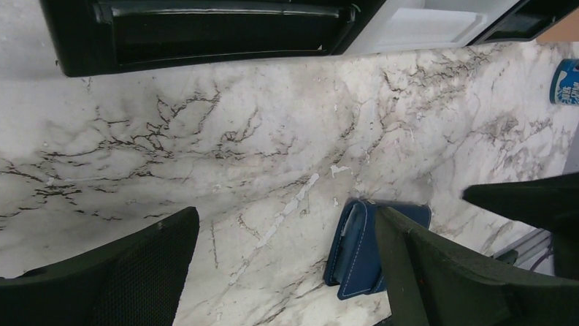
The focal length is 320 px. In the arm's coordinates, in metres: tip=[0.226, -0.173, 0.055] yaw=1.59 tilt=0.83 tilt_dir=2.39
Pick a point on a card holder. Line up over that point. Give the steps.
Card holder: pixel (353, 271)
Where the gripper would land: (240, 185)
Offset right in the image ≈ 0.078 m
Offset up in the image ≈ -0.080 m
Image right, in the arm's axes = (cos(yaw), sin(yaw)) = (cos(1.59), sin(1.59)) = (-0.019, 1.000)
Image up, in the arm's axes = (-sin(yaw), cos(yaw)) = (-1.000, -0.019)
Move = offset right × image right + offset up × image up = 0.078 × (-0.019, 1.000) + (-0.080) × (-1.000, -0.019) = (0.079, 0.080) m
Goal = tip + move = (0.226, -0.173) + (0.079, 0.080) = (0.305, -0.093) m
Length of the move = √(0.079² + 0.080²) = 0.112 m
Already lined up (within 0.02 m)? 0.112 ≥ 0.02, so no
